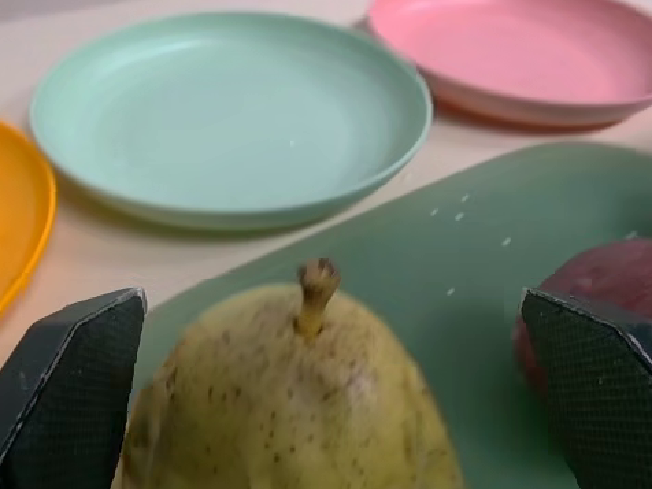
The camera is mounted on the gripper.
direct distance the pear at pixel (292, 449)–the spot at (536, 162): 24.1 cm
